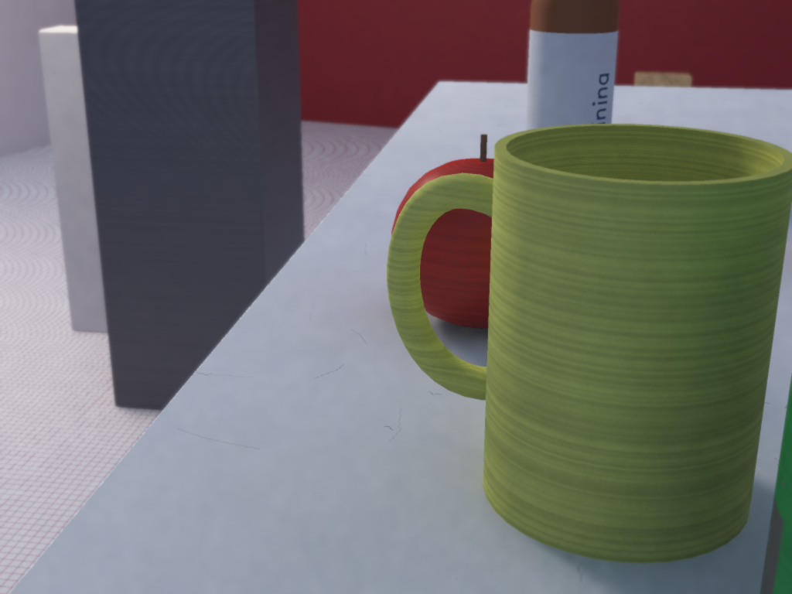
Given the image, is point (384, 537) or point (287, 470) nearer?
point (384, 537)

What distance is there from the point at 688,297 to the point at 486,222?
0.472 ft

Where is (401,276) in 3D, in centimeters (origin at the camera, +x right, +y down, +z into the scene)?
(0.1, -0.6, 30.1)

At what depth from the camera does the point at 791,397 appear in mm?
194

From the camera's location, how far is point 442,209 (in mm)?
289

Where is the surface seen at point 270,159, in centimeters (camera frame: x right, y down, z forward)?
(-20.1, -21.9, 163.7)

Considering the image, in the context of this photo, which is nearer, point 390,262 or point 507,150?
point 507,150

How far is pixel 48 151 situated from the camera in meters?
3.792

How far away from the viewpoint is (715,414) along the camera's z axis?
24.6cm

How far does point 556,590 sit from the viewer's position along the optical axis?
0.246m

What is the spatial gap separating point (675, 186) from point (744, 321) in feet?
0.132

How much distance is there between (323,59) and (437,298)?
402.8 centimetres

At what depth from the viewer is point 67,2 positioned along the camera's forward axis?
12.830 feet

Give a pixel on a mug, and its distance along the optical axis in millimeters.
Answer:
[616, 329], 237 millimeters

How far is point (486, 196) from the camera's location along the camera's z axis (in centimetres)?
27.9

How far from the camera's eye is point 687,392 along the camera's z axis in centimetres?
24.1

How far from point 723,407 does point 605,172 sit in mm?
81

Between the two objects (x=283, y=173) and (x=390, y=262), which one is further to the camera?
(x=283, y=173)
